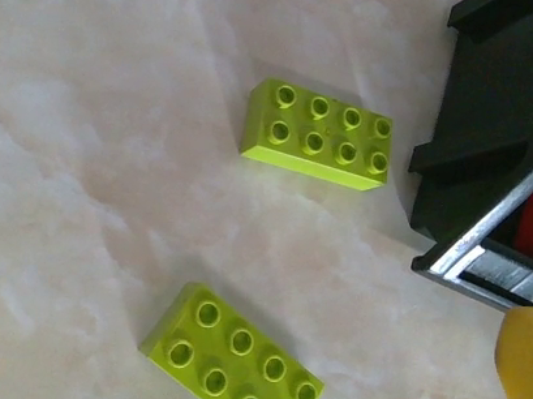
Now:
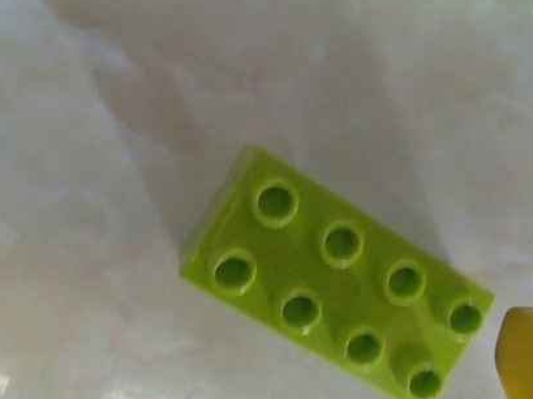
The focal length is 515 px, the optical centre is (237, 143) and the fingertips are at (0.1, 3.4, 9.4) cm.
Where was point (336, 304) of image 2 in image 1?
[236, 380]
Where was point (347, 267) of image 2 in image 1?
[243, 356]
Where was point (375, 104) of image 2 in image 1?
[263, 265]
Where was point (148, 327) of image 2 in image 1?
out of view
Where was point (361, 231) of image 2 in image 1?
[253, 336]
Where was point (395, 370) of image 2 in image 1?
out of view
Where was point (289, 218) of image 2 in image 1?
[215, 323]
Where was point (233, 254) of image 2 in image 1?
[182, 343]
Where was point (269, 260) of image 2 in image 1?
[200, 348]
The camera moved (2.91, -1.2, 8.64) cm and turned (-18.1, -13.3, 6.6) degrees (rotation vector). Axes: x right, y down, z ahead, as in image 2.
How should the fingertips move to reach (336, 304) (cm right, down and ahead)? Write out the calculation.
Same point in image 1: (236, 380)
Lens distortion: small
Without the rotation = (236, 380) rotated by (18.1, 13.3, -6.6) degrees = (370, 199)
Shift in y = 199 - 304 = -105 px
Pixels from centre = 199 - 143 = 56 px
Depth = (focal length * move down - pixels from centre * move ahead) / shift = (515 * (-1.2) - 56 * 8.64) / (-105) = (-618 - 483.84) / (-105) = -1101.84 / (-105) = 10.5 cm
Right of the camera = (x - centre x) * depth / focal length = (336 - 237) * 10.5 / 515 = 2.0 cm
Down from the camera = (y - centre y) * depth / focal length = (304 - 143) * 10.5 / 515 = 3.3 cm
Offset = (right, down, depth) - fingertips = (2.0, 3.3, 10.5) - (0.1, 3.4, 9.4) = (1.9, -0.1, 1.1) cm
Would the fingertips close on that exact spot? maybe
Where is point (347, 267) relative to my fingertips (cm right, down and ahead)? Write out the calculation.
Same point in image 1: (243, 356)
Lens distortion: small
Without the rotation = (243, 356) rotated by (18.1, 13.3, -6.6) degrees = (375, 177)
Shift in y = 177 - 267 = -90 px
Pixels from centre = 177 - 143 = 34 px
Depth = (focal length * move down - pixels from centre * move ahead) / shift = (515 * (-1.2) - 34 * 8.64) / (-90) = (-618 - 293.76) / (-90) = -911.76 / (-90) = 10.1 cm
Right of the camera = (x - centre x) * depth / focal length = (347 - 237) * 10.1 / 515 = 2.2 cm
Down from the camera = (y - centre y) * depth / focal length = (267 - 143) * 10.1 / 515 = 2.4 cm
Offset = (right, down, depth) - fingertips = (2.2, 2.4, 10.1) - (0.1, 3.4, 9.4) = (2.1, -1.0, 0.7) cm
Would the fingertips close on that exact spot? maybe
